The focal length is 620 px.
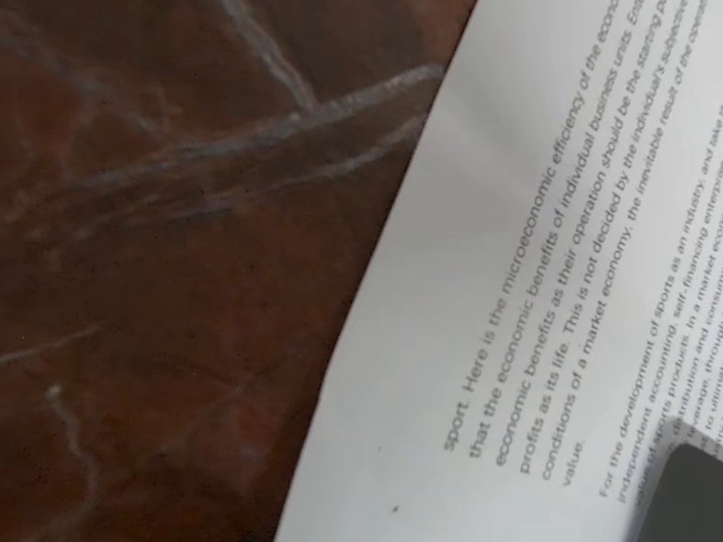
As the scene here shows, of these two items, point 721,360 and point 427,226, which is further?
point 721,360

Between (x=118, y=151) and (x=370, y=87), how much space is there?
0.04 metres

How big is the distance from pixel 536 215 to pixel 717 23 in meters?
0.07

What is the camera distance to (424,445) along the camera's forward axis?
0.12m

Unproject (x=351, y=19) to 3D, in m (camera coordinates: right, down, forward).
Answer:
(-0.001, -0.038, 0.101)

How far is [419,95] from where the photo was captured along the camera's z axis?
0.11 meters

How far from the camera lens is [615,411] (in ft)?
0.44

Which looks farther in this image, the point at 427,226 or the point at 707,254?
the point at 707,254

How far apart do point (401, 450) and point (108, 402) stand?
0.05 meters

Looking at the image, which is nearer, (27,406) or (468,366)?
(27,406)

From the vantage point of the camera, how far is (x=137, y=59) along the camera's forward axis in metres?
0.09

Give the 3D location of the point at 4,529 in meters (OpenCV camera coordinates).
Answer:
(-0.042, 0.030, 0.094)

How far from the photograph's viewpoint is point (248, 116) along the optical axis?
0.319 ft

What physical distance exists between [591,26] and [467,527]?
0.10m

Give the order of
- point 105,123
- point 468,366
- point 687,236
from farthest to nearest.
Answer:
point 687,236
point 468,366
point 105,123

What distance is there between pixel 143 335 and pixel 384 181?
0.04m

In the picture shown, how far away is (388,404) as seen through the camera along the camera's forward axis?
111 millimetres

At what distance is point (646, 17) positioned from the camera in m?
0.12

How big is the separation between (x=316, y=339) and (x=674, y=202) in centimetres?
8.9

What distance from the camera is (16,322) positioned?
91mm

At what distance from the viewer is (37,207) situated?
0.09 meters

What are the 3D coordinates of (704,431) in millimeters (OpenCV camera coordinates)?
(89, 39, 147)

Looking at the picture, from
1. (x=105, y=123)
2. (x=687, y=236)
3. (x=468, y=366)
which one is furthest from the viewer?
(x=687, y=236)
